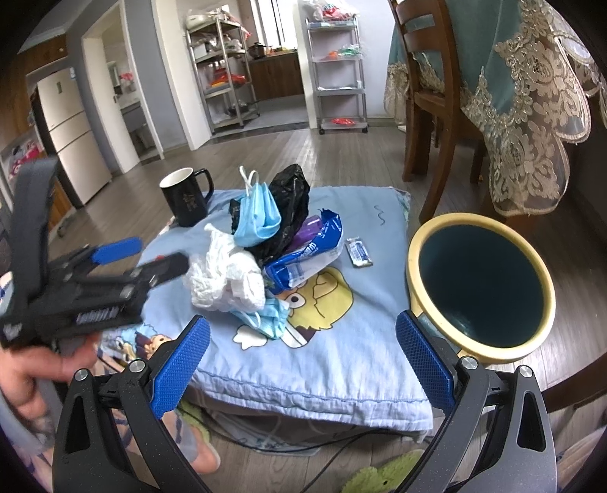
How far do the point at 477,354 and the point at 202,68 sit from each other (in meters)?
2.817

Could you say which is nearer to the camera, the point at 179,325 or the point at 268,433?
the point at 179,325

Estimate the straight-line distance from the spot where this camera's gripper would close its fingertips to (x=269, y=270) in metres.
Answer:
0.127

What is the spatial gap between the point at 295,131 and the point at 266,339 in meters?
1.744

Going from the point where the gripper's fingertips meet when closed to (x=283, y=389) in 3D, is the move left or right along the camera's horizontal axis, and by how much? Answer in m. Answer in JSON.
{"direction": "left", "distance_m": 0.023}

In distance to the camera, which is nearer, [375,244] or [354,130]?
[375,244]

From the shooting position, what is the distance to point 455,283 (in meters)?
0.413

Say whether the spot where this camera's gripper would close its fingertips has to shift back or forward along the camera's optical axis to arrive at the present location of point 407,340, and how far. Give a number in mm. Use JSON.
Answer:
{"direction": "back", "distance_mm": 32}

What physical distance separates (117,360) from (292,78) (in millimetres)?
3710

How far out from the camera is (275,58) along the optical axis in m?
2.570

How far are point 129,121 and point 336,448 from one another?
398.7cm

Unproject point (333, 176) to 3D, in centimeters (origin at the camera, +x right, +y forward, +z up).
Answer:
(13.5, 103.2, 33.9)

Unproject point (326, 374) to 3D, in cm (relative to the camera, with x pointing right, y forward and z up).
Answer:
(2.4, 22.9, -13.5)

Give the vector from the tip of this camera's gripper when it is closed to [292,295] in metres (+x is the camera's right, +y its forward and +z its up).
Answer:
(-0.017, 0.187, -0.026)

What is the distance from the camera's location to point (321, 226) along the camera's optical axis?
28.7 centimetres

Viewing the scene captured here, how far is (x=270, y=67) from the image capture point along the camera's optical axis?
2670 mm

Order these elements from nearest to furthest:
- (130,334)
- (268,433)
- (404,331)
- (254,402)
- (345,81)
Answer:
(404,331) < (254,402) < (130,334) < (268,433) < (345,81)

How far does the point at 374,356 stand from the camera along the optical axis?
0.774 ft

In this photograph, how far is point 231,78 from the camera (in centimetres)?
169.8

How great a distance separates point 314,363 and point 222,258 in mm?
162

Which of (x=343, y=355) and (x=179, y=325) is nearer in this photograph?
(x=343, y=355)

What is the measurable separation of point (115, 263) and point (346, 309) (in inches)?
44.08

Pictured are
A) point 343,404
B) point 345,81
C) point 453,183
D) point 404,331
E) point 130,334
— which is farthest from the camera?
point 345,81

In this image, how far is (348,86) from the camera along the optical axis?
1.352m

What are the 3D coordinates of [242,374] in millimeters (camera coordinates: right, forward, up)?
(-71, 235, -143)

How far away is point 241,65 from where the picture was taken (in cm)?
234.1

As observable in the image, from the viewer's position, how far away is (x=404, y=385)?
204mm
